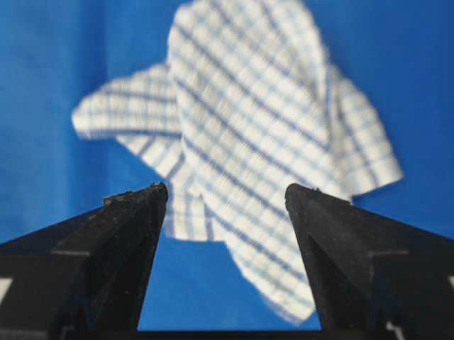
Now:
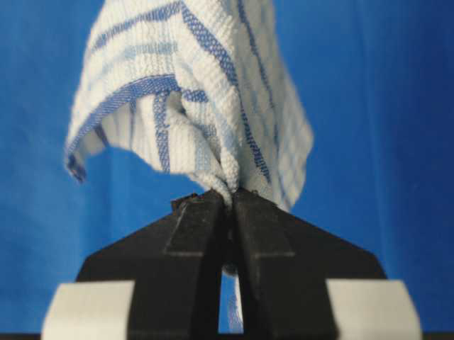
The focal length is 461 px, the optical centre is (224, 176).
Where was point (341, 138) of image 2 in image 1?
[428, 43]
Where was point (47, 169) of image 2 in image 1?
[28, 81]
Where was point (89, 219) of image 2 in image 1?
[83, 147]
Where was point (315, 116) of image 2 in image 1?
[392, 12]
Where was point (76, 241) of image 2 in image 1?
[67, 176]
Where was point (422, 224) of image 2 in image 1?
out of view
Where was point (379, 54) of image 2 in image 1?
out of view
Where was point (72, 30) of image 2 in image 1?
out of view
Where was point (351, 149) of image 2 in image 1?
[441, 58]
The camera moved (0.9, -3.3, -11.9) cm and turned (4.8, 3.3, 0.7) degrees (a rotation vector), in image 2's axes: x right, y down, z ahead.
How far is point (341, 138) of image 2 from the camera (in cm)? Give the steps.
Same point in image 1: (428, 43)
Lens distortion: small
Without the rotation = (428, 43) rotated by (-4.8, -3.3, -0.7) degrees = (392, 84)
Shift in y = 84 - 138 = -54 px
Pixels from centre = 84 - 176 = -92 px
Depth = (focal length * move down - pixels from centre * move ahead) / shift = (461 * (-3.3) - (-92) * (-11.9)) / (-54) = (-1521.3 - 1094.8) / (-54) = -2616.1 / (-54) = 48.4 cm
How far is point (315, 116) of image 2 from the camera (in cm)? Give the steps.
Same point in image 1: (392, 12)
Lens distortion: small
Without the rotation = (392, 12) rotated by (-4.8, -3.3, -0.7) degrees = (357, 55)
Shift in y = 55 - 116 = -61 px
Pixels from centre = 55 - 176 = -121 px
Depth = (focal length * move down - pixels from centre * move ahead) / shift = (461 * (-3.3) - (-121) * (-11.9)) / (-61) = (-1521.3 - 1439.9) / (-61) = -2961.2 / (-61) = 48.5 cm
